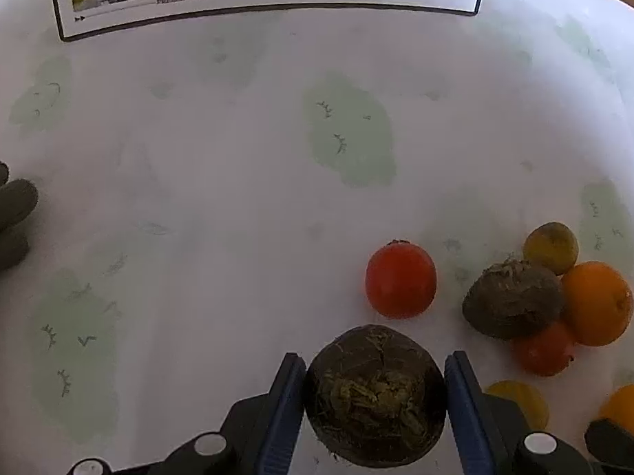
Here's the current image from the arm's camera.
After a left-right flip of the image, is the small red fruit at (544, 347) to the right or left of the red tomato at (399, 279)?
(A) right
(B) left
B
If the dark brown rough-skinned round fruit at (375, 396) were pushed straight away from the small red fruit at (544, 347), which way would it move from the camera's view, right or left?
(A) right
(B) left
B
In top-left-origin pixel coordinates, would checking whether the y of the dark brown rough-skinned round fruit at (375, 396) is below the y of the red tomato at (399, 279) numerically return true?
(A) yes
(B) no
B
